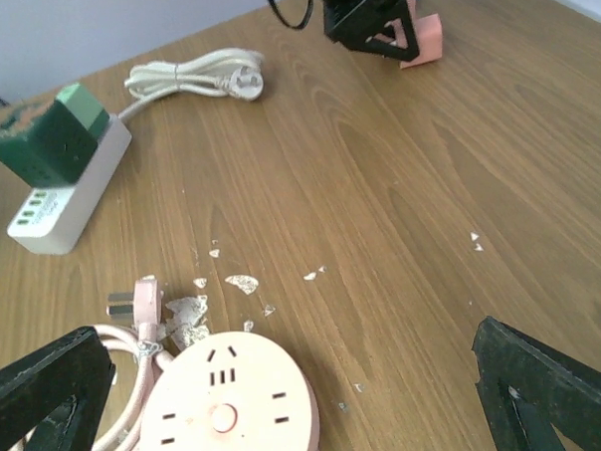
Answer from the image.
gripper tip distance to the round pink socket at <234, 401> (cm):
15.1
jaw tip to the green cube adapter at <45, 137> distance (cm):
32.3
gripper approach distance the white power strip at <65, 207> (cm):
24.2
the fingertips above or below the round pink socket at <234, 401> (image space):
above
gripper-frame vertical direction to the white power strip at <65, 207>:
down
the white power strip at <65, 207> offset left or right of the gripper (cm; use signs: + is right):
-20.3
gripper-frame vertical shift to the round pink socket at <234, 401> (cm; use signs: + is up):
-12.3
